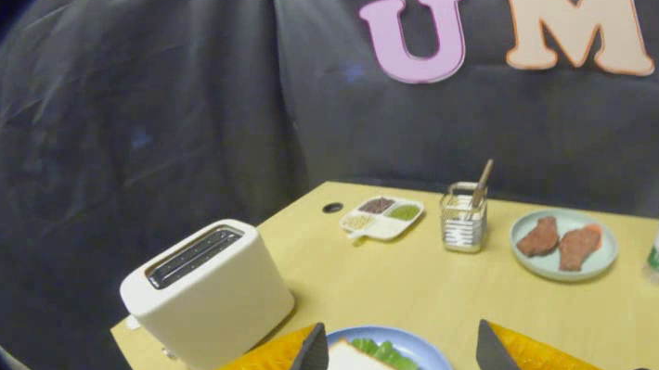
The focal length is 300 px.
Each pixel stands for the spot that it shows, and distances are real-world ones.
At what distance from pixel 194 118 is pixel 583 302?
1020 mm

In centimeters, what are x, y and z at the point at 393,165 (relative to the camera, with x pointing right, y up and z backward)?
(18.7, 6.8, -89.2)

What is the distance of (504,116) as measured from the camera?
62.3cm

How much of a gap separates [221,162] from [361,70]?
1.675ft

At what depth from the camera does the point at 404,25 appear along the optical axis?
68.1 cm

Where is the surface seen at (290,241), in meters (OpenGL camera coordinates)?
(-0.090, -0.142, -0.669)

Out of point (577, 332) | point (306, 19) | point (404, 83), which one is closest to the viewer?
point (577, 332)

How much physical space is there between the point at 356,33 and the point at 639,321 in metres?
0.979

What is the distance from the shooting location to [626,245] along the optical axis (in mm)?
355

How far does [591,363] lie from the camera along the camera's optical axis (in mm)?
196

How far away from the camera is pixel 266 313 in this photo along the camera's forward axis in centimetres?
41.3

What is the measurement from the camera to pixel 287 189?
1.050 m

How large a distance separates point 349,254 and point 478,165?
17.21 inches

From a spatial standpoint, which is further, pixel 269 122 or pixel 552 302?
pixel 269 122

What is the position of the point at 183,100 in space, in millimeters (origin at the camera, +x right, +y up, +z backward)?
(-442, 284, -790)

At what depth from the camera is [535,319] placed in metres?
0.302

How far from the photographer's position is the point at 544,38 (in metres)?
0.472

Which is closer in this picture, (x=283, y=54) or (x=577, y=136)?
(x=577, y=136)

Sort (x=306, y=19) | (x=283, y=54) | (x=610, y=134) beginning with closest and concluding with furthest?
1. (x=610, y=134)
2. (x=306, y=19)
3. (x=283, y=54)

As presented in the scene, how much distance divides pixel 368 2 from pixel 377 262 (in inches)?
30.34

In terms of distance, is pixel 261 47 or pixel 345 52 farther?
pixel 261 47

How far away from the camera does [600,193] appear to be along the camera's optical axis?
0.520m

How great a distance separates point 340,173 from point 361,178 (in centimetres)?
8.4
